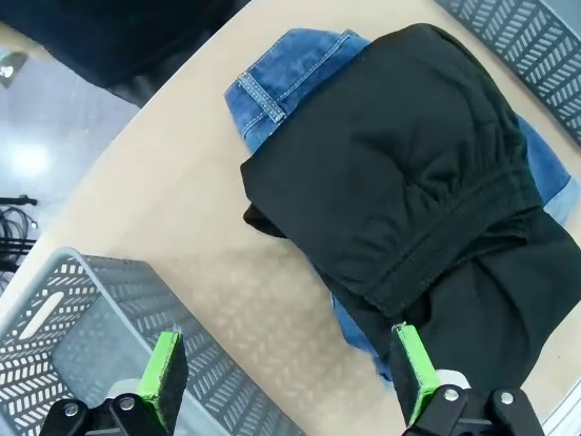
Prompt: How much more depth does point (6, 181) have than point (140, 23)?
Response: 97.9 cm.

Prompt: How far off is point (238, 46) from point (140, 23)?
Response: 16.3 cm.

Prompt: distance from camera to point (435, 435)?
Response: 8.0 cm.

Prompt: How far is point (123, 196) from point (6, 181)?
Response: 152.5 cm.

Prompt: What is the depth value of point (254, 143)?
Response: 34.9 cm.

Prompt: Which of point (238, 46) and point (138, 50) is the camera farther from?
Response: Point (138, 50).

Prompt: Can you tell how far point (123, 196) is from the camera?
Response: 40.2 cm.

